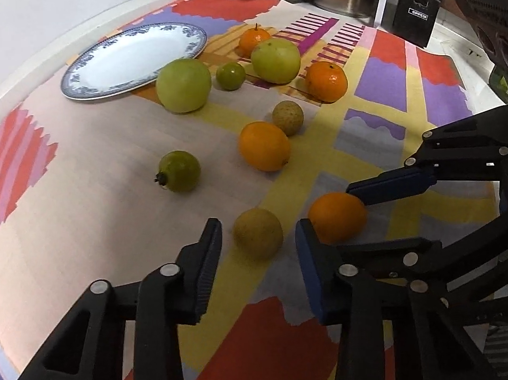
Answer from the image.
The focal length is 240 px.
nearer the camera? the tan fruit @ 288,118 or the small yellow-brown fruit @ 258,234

small yellow-brown fruit

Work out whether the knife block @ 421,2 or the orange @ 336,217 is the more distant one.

knife block

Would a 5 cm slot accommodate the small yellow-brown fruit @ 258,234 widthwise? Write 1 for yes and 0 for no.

1

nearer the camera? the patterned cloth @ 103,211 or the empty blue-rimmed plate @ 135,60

patterned cloth

